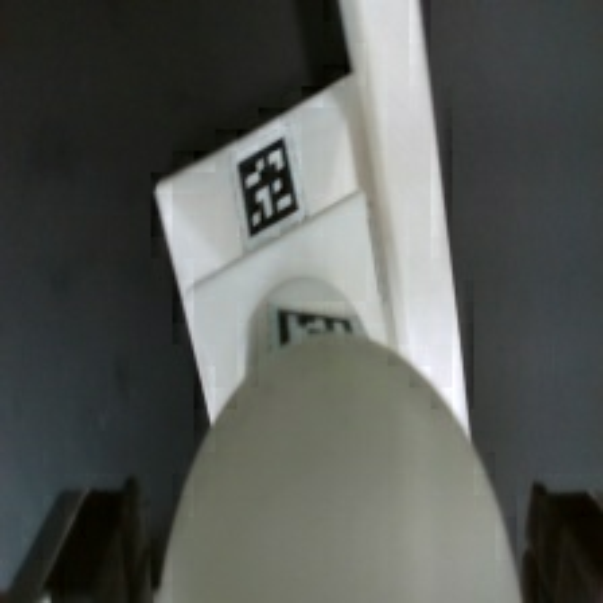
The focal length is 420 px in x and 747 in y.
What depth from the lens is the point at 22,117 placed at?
0.17 m

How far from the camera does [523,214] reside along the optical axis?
0.20 metres

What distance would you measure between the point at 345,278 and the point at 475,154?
9.8 centimetres

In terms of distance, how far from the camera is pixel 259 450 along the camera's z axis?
69 mm

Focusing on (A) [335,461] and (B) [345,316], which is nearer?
(A) [335,461]

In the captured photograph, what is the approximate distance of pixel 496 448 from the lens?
0.22 meters

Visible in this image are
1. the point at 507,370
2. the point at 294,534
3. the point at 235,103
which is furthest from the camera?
the point at 507,370

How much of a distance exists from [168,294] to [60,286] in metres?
0.04

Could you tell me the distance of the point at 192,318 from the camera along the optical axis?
12.6 cm

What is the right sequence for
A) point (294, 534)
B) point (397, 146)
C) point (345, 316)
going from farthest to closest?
point (397, 146)
point (345, 316)
point (294, 534)

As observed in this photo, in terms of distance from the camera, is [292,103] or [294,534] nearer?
[294,534]

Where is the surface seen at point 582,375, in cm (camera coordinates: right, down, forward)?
(14.2, 2.3, 21.8)

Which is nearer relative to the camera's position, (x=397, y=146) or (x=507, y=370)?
(x=397, y=146)

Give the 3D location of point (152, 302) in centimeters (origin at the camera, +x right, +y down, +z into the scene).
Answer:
(-6.8, 0.2, 18.8)

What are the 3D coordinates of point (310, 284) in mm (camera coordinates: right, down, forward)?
(1, -2, 127)

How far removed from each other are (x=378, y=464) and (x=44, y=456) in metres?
0.18

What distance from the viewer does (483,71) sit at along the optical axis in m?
0.19

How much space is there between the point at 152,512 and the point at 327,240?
129 mm

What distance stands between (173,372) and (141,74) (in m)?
0.07

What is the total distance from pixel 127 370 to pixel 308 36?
0.11 m

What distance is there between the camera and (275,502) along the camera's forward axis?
0.219 feet

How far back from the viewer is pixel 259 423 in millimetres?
71

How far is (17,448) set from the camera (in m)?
0.19
